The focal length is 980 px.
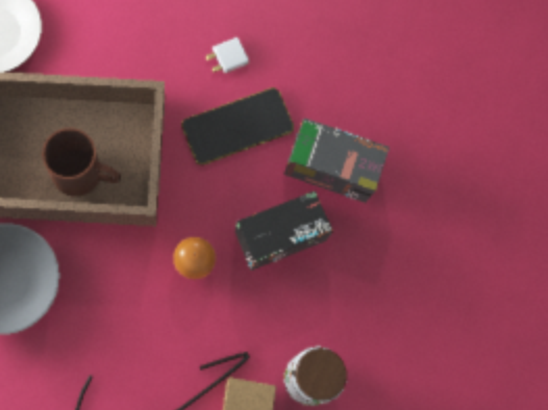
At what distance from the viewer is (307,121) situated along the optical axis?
1.41 m

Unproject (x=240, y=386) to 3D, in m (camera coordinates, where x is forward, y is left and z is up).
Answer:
(1.335, 0.046, -0.243)

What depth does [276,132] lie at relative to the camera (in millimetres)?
1477

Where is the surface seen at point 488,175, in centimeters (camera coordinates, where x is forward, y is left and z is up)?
(150.1, -31.7, 4.5)

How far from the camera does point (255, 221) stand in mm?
1376

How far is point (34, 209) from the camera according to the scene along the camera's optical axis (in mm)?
1354

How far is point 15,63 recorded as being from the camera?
4.762 ft

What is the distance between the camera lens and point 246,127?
4.837 ft

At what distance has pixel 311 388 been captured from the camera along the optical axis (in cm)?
128.3

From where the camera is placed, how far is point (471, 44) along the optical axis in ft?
5.08
